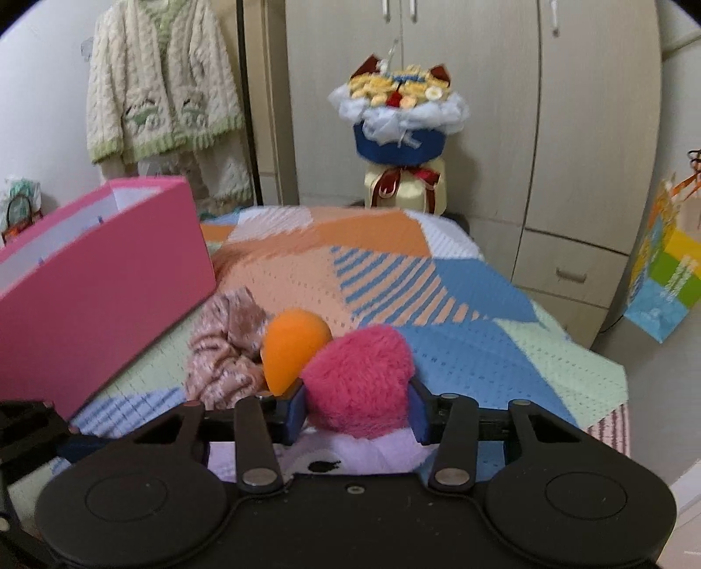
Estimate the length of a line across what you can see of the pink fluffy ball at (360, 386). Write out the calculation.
Physical size ≈ 4.6 cm
Endpoints: (350, 333), (370, 437)
Apparent size = √((370 - 350)² + (437 - 333)²) = 106 px
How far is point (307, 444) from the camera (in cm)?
12.6
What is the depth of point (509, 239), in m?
0.823
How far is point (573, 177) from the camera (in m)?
0.641
